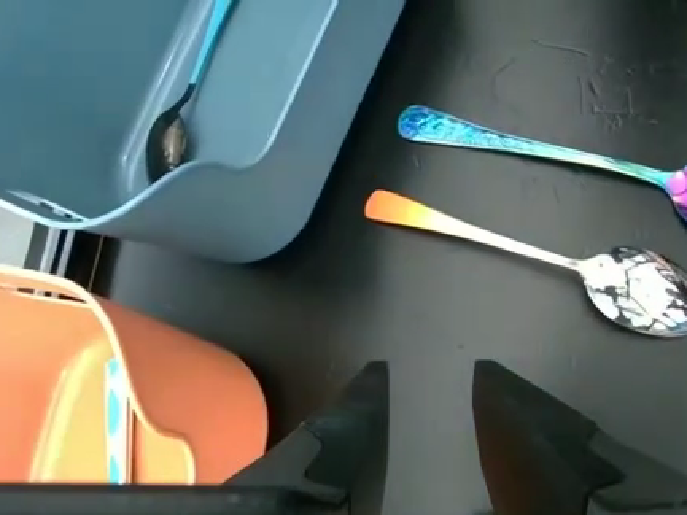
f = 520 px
Suppose the picture were reflected as in a mirror. Where would the gripper sit relative to the orange-handled spoon at pixel (536, 253), right or left?

Right

Loading items starting from the right side of the image, is the orange-handled spoon at pixel (536, 253) loaded after or before the black spoon at pixel (170, 143)?

Before

